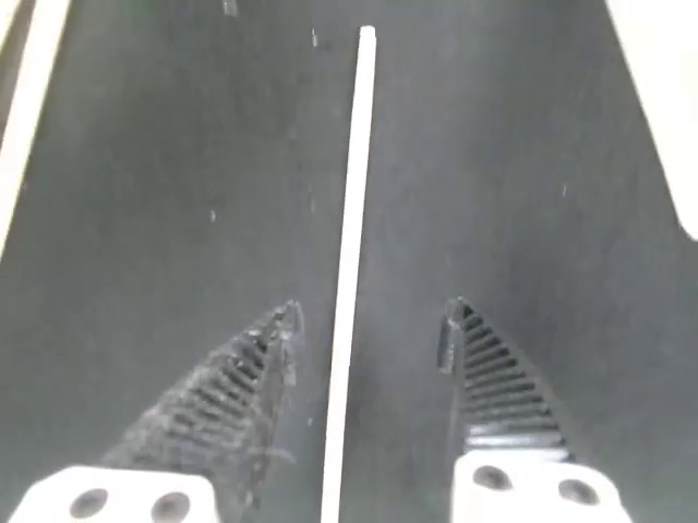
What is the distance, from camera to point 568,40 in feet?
0.53

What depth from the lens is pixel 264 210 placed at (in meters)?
0.16

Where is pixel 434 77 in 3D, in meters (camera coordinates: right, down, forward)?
(0.029, -0.056, 0.157)

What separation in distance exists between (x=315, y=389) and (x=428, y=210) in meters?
0.07

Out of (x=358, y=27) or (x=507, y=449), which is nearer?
(x=507, y=449)

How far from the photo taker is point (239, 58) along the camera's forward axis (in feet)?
0.49

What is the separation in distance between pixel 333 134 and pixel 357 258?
1.62 inches

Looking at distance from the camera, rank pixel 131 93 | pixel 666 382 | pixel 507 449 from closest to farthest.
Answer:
pixel 507 449 < pixel 131 93 < pixel 666 382

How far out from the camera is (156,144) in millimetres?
150

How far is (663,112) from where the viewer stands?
6.61 inches

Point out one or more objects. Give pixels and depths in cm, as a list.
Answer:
- single chopstick (349,218): 16.2 cm

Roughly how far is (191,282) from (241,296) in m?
0.02

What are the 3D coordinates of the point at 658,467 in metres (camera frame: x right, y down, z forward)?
(0.126, 0.085, 0.197)

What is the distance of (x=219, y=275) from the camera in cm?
16.0

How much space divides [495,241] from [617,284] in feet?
0.17

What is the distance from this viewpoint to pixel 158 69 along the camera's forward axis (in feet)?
0.48

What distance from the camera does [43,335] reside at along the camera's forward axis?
6.13 inches

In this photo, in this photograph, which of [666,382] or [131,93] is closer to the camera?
[131,93]
